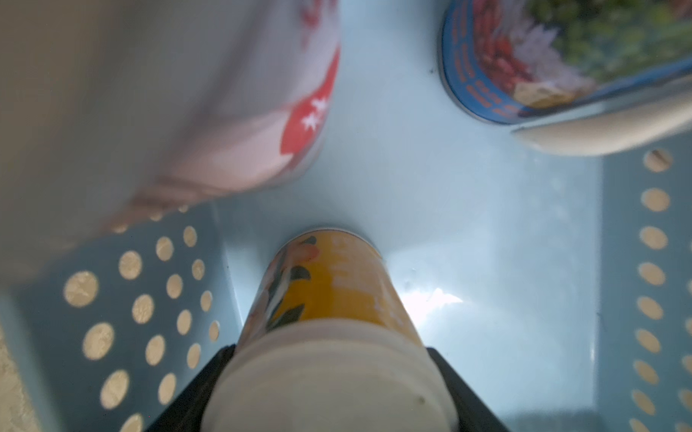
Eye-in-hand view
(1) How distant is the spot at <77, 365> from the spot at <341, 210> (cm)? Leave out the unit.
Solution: 10
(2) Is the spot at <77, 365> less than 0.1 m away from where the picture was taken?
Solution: Yep
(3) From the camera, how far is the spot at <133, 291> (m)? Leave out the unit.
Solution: 0.08
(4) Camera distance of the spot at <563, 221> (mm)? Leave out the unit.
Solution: 132
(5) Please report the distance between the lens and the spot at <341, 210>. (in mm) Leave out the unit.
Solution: 128
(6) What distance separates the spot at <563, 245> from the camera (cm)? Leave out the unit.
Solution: 13
